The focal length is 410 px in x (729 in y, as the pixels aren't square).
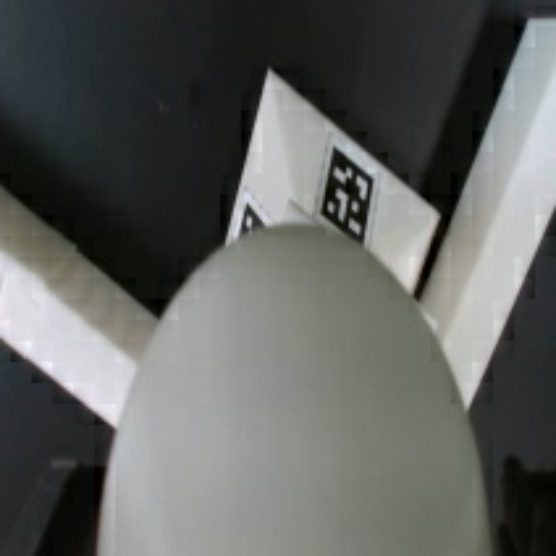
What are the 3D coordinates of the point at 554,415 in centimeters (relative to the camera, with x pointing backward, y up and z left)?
(-22.2, -4.2, -15.0)

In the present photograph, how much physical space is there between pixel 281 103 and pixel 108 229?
0.293 ft

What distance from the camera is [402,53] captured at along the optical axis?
186 mm

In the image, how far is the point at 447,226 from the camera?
0.637ft

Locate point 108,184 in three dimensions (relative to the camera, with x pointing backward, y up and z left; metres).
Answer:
(-0.195, 0.024, 0.079)

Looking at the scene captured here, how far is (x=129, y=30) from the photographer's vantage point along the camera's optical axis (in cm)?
18.3

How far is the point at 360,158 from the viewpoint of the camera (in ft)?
0.612

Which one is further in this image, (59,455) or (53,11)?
(59,455)

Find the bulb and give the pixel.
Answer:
[305,405]

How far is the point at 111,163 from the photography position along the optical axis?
194 mm

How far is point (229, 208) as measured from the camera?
0.198m

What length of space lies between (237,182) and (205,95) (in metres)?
0.026

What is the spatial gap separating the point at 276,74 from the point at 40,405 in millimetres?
152

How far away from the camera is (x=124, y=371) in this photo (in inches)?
6.95

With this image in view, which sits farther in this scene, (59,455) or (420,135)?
(59,455)

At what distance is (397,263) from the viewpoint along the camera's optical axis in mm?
186

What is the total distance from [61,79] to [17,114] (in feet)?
0.074
